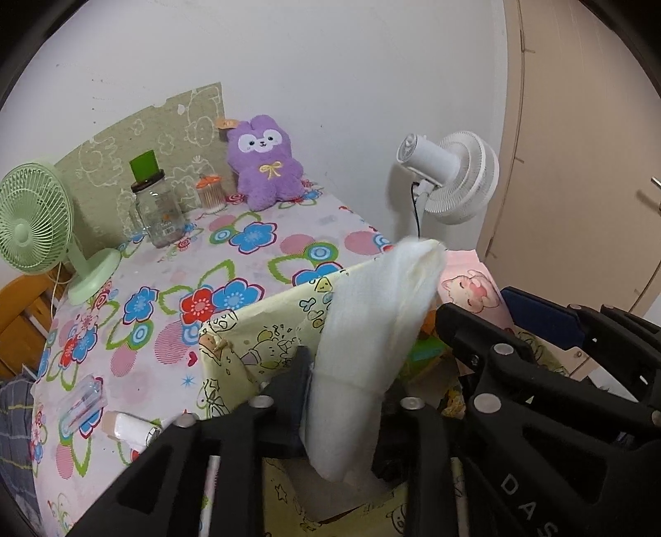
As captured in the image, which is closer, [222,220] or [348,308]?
[348,308]

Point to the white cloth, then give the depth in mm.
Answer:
(372,331), 70 mm

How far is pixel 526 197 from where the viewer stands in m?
0.788

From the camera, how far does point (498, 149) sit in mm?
829

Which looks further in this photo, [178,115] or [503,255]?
[503,255]

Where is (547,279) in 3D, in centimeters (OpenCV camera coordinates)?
(93.3, -4.1, 81.6)

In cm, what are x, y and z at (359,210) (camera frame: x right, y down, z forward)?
(8.3, -24.7, 77.2)

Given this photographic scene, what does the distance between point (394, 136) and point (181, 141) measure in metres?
0.582

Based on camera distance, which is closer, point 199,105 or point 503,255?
point 199,105

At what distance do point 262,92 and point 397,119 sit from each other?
1.308 ft

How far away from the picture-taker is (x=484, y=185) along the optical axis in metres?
0.507

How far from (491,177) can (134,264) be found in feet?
2.699

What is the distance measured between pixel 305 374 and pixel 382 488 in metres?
0.132

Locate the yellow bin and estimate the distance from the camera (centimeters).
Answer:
[256,343], 17.3 centimeters

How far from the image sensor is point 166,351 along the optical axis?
0.820ft

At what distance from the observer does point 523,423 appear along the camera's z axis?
0.039 metres

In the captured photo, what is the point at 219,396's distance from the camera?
120 millimetres

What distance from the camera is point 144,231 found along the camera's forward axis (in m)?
0.482

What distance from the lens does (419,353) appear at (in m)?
0.185
